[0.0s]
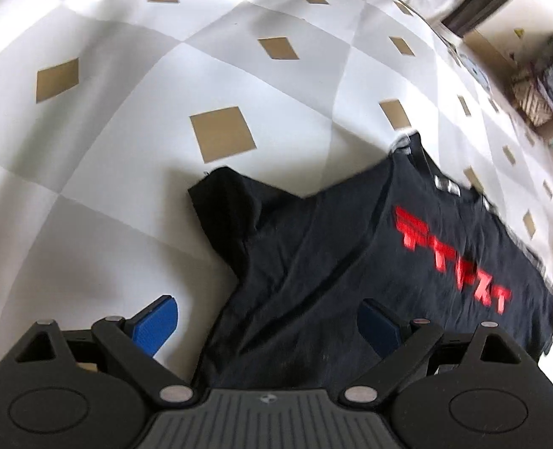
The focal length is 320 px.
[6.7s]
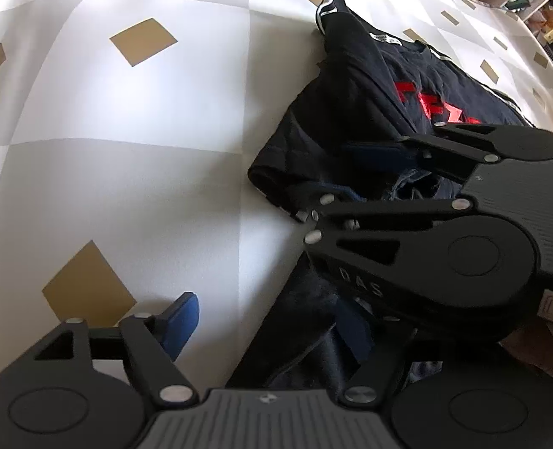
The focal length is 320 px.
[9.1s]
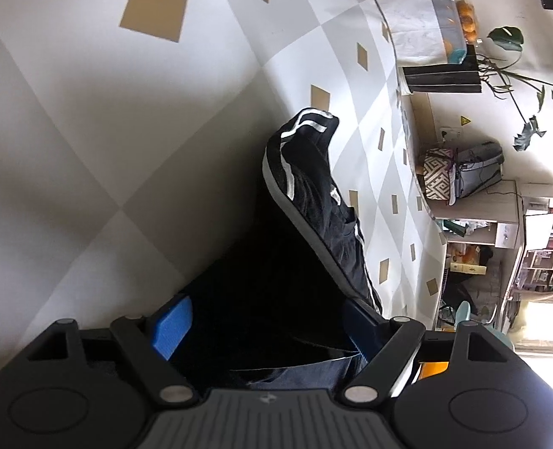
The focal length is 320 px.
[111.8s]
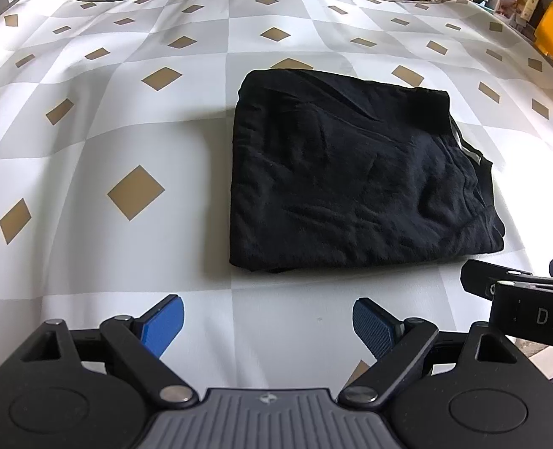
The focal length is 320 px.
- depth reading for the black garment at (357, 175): 26.0 cm
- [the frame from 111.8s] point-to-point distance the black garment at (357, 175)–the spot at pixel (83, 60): 52.0 cm
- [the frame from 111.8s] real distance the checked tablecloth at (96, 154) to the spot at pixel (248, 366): 25.7 cm
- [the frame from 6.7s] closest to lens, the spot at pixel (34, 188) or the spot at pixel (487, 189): the spot at pixel (487, 189)
